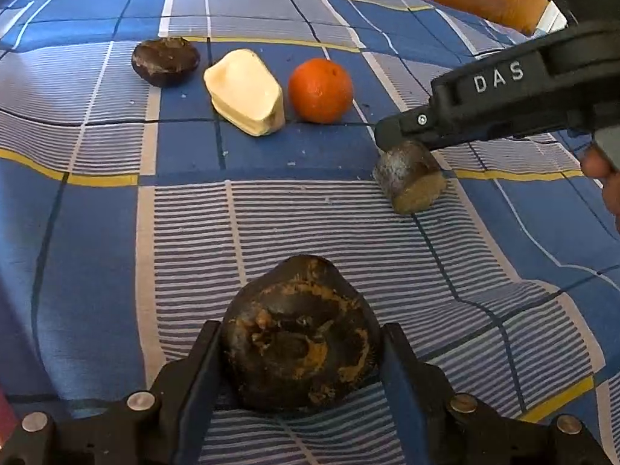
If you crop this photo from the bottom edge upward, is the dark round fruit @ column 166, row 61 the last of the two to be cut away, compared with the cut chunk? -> yes
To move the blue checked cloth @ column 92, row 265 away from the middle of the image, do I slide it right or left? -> left
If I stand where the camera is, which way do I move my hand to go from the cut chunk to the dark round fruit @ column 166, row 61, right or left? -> left
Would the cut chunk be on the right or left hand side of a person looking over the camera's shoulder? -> right
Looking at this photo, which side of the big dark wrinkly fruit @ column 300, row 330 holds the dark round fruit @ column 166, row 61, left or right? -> left
